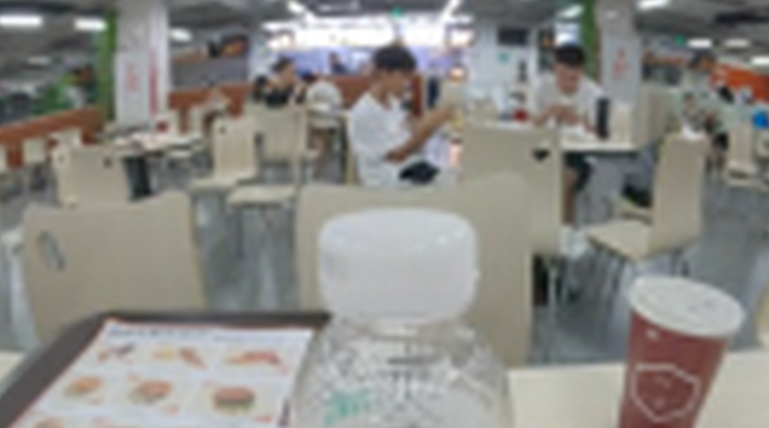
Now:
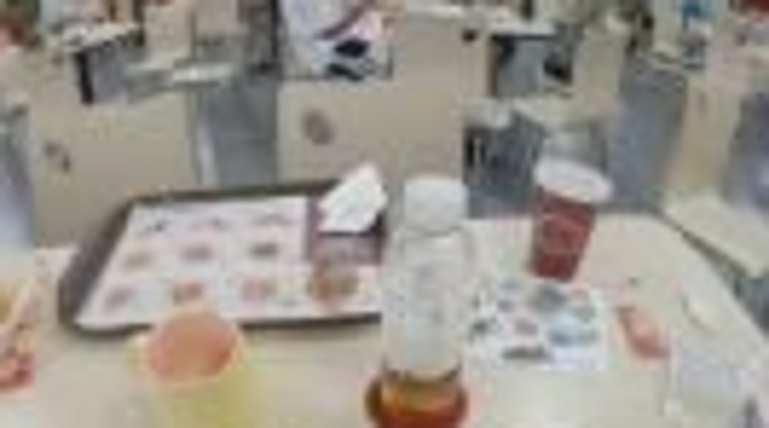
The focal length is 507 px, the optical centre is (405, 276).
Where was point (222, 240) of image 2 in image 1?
[187, 377]
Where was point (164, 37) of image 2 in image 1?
[232, 153]
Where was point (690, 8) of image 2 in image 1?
[760, 119]
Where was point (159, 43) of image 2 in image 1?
[225, 159]
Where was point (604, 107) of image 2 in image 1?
[686, 229]
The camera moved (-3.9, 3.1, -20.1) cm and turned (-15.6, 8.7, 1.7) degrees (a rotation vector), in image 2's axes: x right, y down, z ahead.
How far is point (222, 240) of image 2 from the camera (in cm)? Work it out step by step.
Same point in image 1: (187, 377)
Lens distortion: too large to triangulate
Estimated depth ≈ 62.2 cm
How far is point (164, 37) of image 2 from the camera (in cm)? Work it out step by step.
Same point in image 1: (232, 153)
Lens distortion: too large to triangulate
Estimated depth ≈ 304.1 cm
